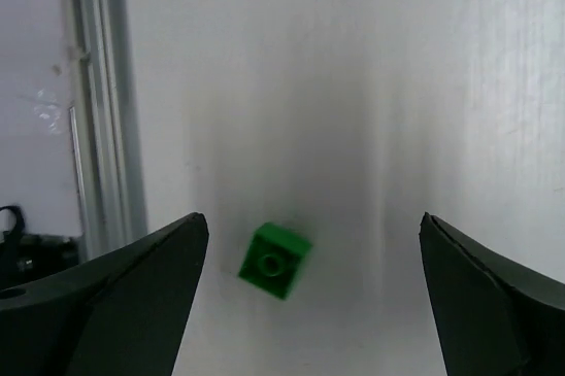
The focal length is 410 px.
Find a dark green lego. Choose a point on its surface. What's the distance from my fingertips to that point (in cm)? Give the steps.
Where the fingertips would meet: at (313, 224), depth ≈ 14.9 cm
Dark green lego: at (278, 250), depth ≈ 23.0 cm
Forward = object depth - fingertip depth = 23.0 - 14.9 = 8.1 cm
Right of the fingertips ≈ -2.3 cm
Down from the fingertips ≈ 2.4 cm
Distance = sqrt(forward^2 + right^2 + down^2) = sqrt(8.1^2 + (-2.3)^2 + 2.4^2) = 8.8 cm
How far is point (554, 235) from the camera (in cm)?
20.9
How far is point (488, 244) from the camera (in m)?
0.218
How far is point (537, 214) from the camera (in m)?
0.210
